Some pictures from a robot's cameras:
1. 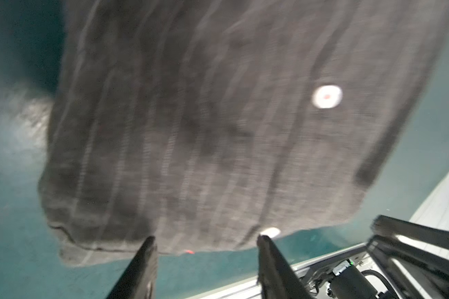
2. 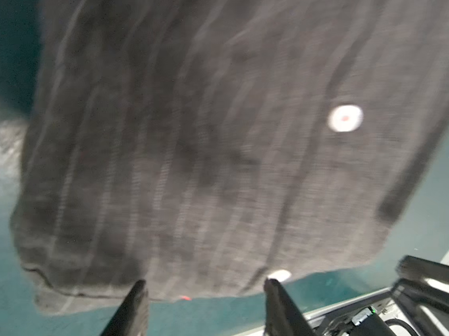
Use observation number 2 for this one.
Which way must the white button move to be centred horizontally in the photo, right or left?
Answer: left
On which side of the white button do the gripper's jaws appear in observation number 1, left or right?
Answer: left
